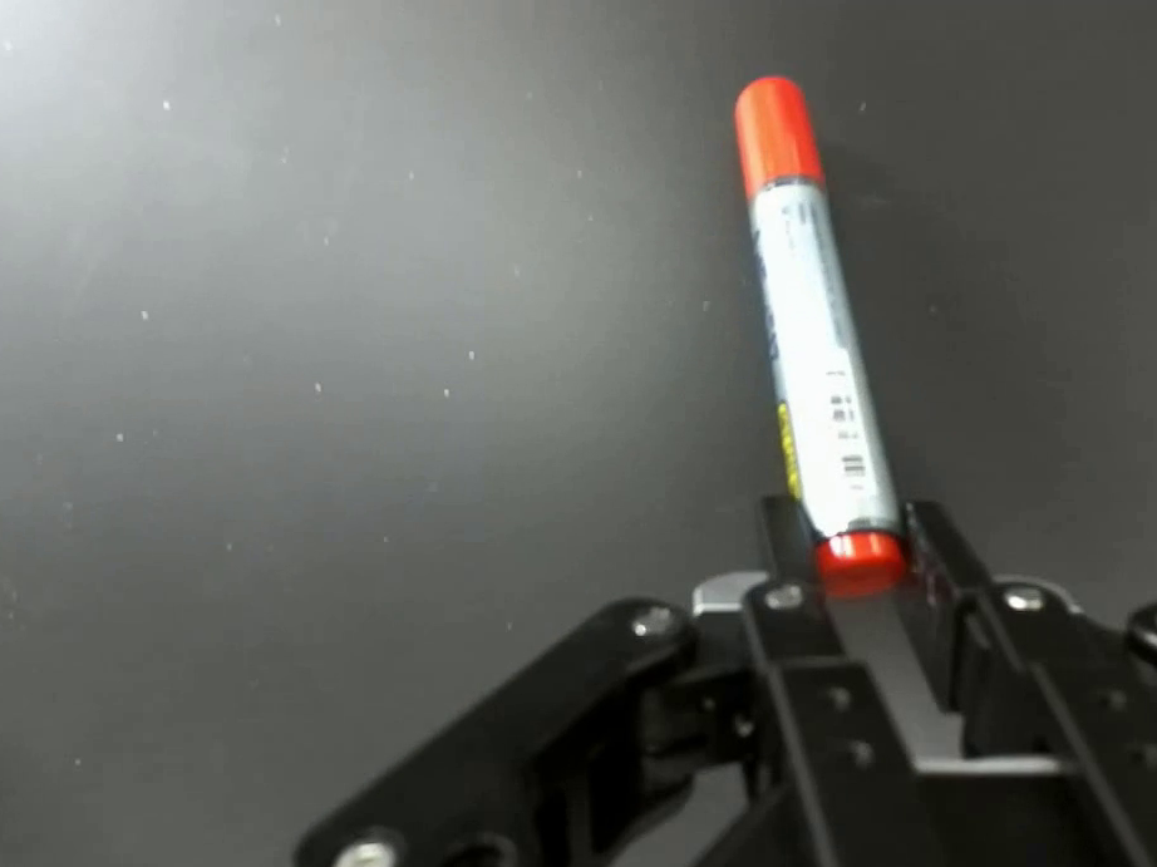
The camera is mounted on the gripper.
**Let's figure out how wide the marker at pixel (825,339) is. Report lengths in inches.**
approximately 0.7 inches

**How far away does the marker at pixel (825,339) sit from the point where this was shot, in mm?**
approximately 177 millimetres

